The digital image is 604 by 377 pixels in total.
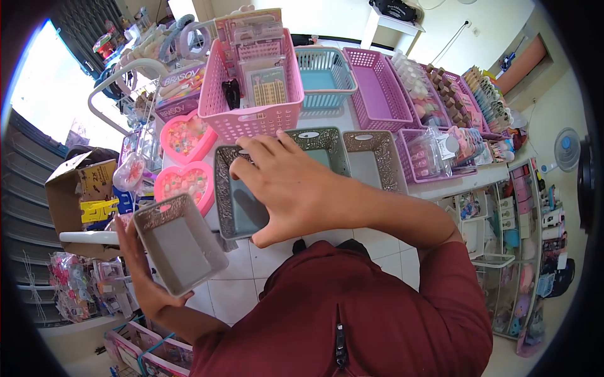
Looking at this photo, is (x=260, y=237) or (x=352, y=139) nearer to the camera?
(x=260, y=237)

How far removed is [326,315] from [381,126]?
1.255 feet

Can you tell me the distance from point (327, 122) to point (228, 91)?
24.7 cm

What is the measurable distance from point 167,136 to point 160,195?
143 mm

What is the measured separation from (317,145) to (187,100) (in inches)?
12.18

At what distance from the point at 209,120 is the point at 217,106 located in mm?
89

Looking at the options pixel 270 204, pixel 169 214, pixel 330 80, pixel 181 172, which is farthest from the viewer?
pixel 330 80

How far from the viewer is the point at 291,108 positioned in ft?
0.997

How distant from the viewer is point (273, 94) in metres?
0.382

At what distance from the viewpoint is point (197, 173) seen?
1.191 feet

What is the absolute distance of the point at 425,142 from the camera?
33.4 centimetres

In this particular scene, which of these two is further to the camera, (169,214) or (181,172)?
(181,172)

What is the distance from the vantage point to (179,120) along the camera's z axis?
0.381m

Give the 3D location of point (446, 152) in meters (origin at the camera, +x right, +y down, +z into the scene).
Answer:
(0.286, -0.061, 0.288)

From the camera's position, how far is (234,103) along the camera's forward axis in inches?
16.26

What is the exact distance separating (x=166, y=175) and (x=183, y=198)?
12.4 cm

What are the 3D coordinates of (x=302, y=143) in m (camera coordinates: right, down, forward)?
(0.009, -0.079, 0.371)

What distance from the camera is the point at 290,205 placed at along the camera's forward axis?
0.192 m

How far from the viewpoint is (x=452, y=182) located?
0.396 metres

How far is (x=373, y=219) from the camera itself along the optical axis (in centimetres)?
19.3

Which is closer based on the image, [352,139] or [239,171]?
[239,171]

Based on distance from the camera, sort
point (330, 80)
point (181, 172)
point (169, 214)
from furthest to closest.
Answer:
1. point (330, 80)
2. point (181, 172)
3. point (169, 214)

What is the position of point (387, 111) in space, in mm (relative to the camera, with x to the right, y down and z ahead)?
(233, -190, 440)
